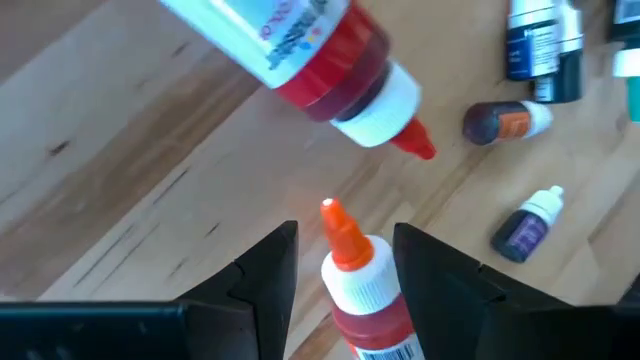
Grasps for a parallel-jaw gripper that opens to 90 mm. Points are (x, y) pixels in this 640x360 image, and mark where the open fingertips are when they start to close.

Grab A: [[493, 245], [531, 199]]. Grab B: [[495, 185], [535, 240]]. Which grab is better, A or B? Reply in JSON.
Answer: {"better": "B", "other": "too_narrow"}

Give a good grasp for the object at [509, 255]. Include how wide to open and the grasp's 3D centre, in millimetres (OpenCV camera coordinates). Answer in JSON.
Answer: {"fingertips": [[485, 194], [505, 279]], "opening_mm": 61, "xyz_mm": [94, 31, 174]}

